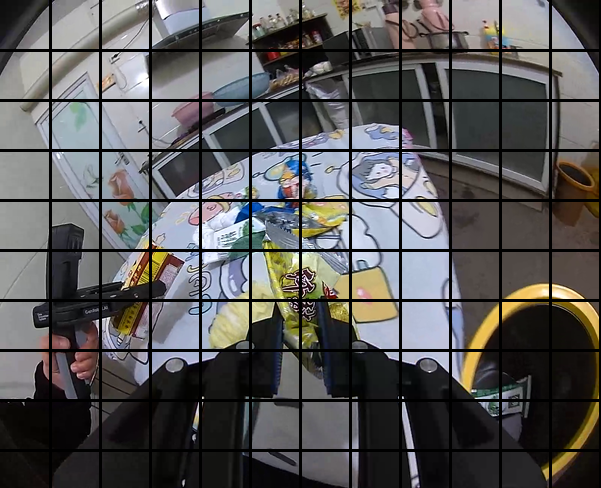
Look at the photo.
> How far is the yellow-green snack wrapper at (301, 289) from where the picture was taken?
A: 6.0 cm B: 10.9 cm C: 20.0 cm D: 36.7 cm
B
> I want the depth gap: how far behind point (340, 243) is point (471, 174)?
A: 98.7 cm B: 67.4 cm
B
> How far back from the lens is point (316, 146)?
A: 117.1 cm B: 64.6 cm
B
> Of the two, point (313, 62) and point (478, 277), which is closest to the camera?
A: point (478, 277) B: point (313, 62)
A
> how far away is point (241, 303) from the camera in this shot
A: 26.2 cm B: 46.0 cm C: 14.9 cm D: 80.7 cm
A
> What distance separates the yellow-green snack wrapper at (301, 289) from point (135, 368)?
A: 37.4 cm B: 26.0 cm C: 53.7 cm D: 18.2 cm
A
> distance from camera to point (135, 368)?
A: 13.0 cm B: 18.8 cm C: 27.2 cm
C
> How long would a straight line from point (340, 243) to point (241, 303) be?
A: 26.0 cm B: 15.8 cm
B
